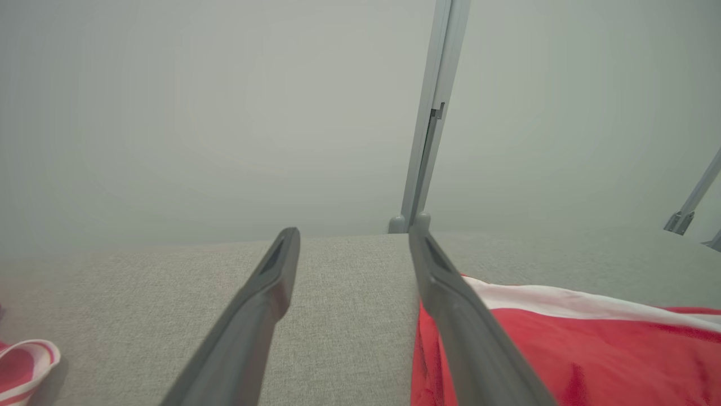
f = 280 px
1. What's the range from the camera to the spot at <108, 57>?
Around 41.6 centimetres.
2. Can you tell how far the spot at <258, 135> is from the camera?
Around 52.6 centimetres.
3. Estimate depth: the spot at <271, 132>.
Around 52.9 centimetres.
4. Looking at this photo, what's the depth of the spot at <615, 176>?
Around 76.0 centimetres.
5. Please give distance of the spot at <271, 132> from the spot at <523, 201>.
Around 66.5 centimetres.
6. what is distance of the spot at <523, 201> to the camera
Around 75.0 centimetres.
7. What's the depth of the spot at <344, 53> in this frame?
Around 48.9 centimetres.
